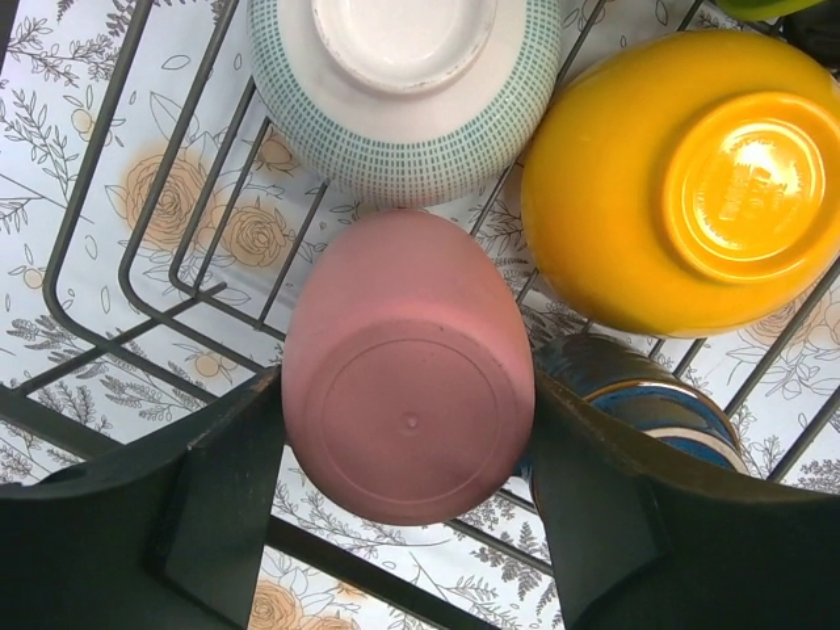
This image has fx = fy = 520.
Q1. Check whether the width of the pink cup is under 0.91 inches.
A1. no

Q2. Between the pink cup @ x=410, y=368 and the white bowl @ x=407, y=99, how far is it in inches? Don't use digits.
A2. three inches

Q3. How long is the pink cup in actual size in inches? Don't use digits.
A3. three inches

